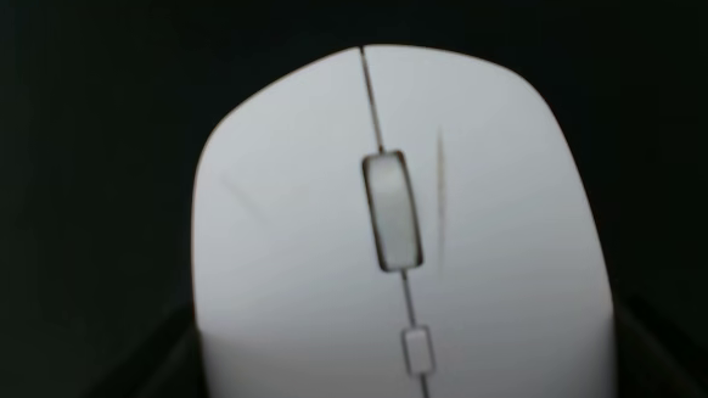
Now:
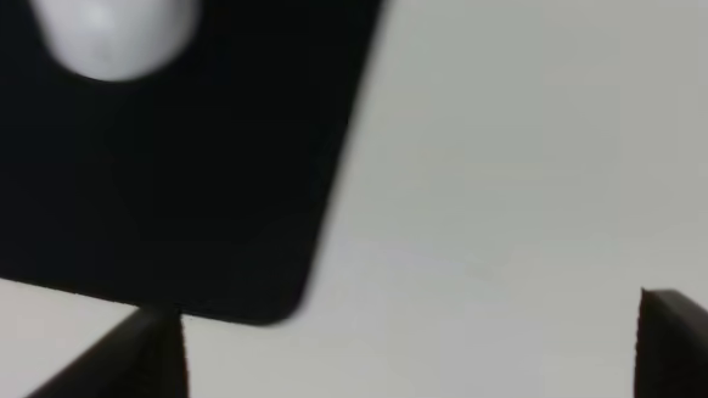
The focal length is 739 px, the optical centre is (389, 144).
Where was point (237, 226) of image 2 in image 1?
out of view
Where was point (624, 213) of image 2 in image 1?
out of view
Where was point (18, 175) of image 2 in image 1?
out of view
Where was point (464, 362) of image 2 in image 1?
out of view
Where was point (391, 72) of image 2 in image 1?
out of view
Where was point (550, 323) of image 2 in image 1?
out of view
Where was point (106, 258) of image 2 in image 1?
out of view
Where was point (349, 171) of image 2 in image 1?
out of view
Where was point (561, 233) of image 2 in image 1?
out of view
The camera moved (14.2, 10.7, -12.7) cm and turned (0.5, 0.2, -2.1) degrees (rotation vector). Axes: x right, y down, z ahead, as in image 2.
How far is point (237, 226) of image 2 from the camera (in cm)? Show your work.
Match in image 1: out of view, so can't triangulate
Estimated depth ≈ 32.1 cm
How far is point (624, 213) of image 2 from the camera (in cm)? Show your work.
Match in image 1: out of view, so can't triangulate
Estimated depth ≈ 33.1 cm
